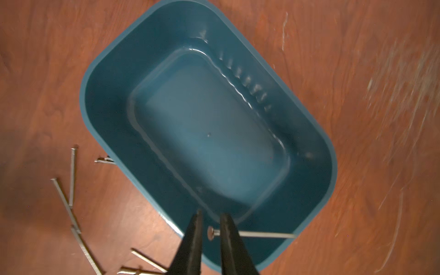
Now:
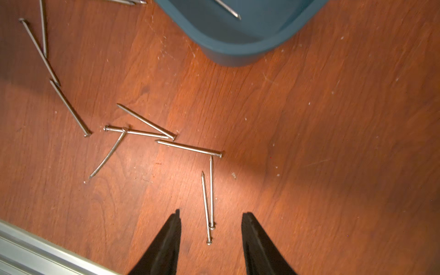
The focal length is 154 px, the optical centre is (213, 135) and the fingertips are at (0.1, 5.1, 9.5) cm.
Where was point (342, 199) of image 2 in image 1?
out of view
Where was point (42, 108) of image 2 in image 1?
[60, 250]
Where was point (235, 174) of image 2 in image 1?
out of view
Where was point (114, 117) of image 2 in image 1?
[127, 259]
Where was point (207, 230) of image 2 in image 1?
out of view
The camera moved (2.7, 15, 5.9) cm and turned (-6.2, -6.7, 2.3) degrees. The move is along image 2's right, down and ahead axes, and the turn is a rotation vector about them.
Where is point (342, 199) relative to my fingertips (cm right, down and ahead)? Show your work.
Match in image 1: out of view, so can't triangulate
Depth by eye ~ 16.2 cm
Right of the camera ~ 13.6 cm
Down from the camera ~ 6.3 cm
From the fingertips = (right, down, depth) - fingertips = (13.6, 6.3, 16.2) - (0.1, 5.1, 9.5) = (13.5, 1.2, 6.7) cm
Between the fingers? no
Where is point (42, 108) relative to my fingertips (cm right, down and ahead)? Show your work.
Match in image 1: (60, 250)
Lens distortion: small, but non-square pixels can throw off triangulation
Depth by eye ~ 17.3 cm
Right of the camera ~ -19.1 cm
Down from the camera ~ -2.8 cm
From the fingertips = (right, down, depth) - fingertips = (-19.1, -2.8, 17.3) - (0.1, 5.1, 9.5) = (-19.2, -7.9, 7.8) cm
Between the fingers? no
